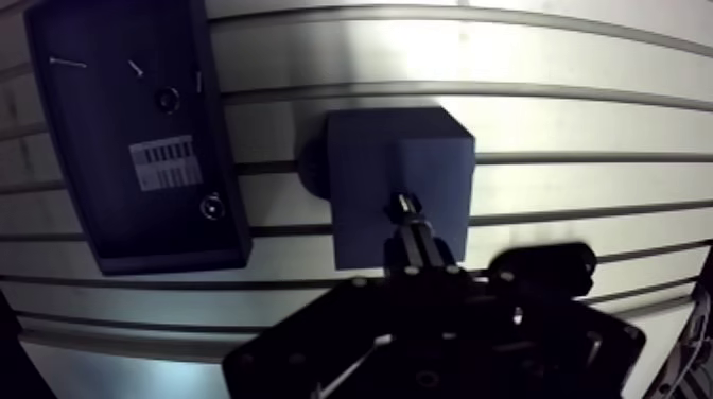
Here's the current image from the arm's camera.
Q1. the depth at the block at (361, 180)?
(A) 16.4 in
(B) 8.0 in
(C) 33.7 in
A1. B

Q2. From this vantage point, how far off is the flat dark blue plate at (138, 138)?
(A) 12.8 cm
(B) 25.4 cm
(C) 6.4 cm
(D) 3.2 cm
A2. B

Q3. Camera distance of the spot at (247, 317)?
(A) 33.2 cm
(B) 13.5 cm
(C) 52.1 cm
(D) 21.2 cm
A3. A

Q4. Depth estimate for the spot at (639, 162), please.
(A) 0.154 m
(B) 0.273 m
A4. B

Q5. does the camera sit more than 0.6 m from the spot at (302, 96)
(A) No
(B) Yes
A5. A

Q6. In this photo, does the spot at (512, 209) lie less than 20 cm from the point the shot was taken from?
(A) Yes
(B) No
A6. B

